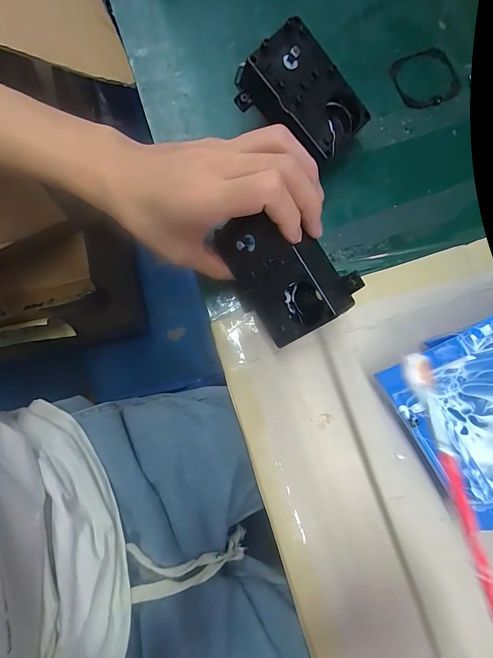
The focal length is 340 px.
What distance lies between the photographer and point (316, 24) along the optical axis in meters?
0.343

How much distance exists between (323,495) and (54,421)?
1.048 ft

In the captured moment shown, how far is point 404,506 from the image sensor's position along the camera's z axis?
0.872ft

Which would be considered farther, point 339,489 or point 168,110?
point 168,110

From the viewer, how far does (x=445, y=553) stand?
0.839ft

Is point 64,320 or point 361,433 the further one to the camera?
point 64,320

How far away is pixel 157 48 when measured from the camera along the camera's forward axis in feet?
1.167

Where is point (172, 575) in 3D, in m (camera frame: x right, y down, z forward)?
(-0.083, 0.277, 0.381)

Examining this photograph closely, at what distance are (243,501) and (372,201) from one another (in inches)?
16.40

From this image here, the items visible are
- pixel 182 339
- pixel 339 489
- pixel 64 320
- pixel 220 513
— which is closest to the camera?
pixel 339 489

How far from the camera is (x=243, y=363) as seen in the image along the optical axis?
0.937 feet

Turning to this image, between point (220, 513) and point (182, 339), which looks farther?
point (182, 339)

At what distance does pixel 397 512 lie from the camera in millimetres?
265

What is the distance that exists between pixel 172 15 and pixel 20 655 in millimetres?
594

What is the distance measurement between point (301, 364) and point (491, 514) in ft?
0.524

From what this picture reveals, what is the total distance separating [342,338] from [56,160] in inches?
9.65

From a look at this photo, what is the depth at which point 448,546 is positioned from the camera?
256 millimetres

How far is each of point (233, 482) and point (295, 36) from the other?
483 millimetres

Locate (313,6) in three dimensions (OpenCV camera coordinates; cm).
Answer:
(6.9, -33.4, 34.9)

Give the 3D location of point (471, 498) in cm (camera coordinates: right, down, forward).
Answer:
(15.3, 11.5, 22.9)

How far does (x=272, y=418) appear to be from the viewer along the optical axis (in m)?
0.280

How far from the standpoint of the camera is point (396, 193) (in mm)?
316

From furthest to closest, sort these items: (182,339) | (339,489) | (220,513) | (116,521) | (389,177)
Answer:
(182,339) → (220,513) → (116,521) → (389,177) → (339,489)
